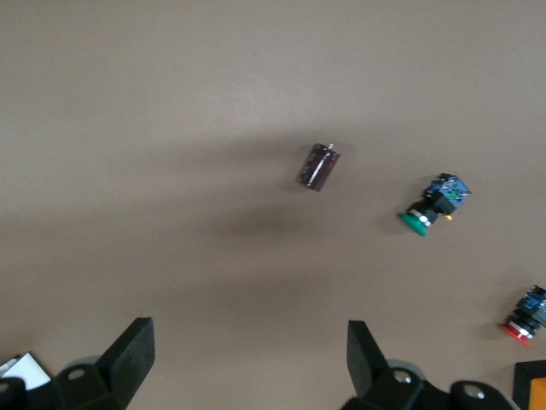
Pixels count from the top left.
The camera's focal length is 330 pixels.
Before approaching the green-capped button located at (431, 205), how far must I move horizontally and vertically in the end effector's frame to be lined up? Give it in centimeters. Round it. Move the gripper 20 cm to the right and 3 cm up.
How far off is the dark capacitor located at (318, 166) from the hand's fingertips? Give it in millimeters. Roughly 253 mm.
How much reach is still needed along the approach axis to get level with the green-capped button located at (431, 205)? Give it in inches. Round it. That'd be 10 in.
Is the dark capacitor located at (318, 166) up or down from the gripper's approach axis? To aim directly at the dark capacitor located at (318, 166), the end effector must shift, in its own frame, up.
